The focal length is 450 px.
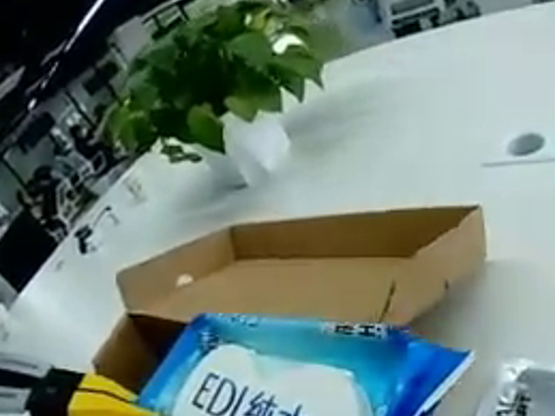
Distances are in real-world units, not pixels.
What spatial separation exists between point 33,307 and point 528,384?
1.304 metres

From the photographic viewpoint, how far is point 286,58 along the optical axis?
646 mm

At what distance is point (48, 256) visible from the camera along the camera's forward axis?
2666mm

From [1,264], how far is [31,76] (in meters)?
4.567

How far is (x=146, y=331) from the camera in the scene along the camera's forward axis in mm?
411

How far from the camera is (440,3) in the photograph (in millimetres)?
2804

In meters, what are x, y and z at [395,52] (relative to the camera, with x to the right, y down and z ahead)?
(0.248, -0.357, 0.950)

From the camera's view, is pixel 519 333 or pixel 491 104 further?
pixel 491 104

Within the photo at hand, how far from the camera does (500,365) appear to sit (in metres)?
0.243

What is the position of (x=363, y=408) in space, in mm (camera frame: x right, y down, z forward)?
(26, 64, 132)

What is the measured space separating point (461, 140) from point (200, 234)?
0.425 m

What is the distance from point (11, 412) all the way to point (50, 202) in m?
5.863

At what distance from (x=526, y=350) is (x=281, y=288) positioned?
196mm

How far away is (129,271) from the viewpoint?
435mm

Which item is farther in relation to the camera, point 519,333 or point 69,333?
point 69,333

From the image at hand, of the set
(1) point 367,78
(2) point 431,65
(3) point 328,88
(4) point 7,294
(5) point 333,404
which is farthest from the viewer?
(4) point 7,294

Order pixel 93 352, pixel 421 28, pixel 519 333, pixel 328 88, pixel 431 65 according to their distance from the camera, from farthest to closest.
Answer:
pixel 421 28 → pixel 328 88 → pixel 431 65 → pixel 93 352 → pixel 519 333

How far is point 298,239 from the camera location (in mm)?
443

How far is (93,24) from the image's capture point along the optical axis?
5.847 meters

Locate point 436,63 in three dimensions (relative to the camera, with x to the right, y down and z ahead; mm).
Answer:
(274, -272, 756)

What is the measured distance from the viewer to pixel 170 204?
0.972 meters

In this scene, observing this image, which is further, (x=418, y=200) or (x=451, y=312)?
(x=418, y=200)

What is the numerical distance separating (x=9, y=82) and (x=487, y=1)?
5.990 meters
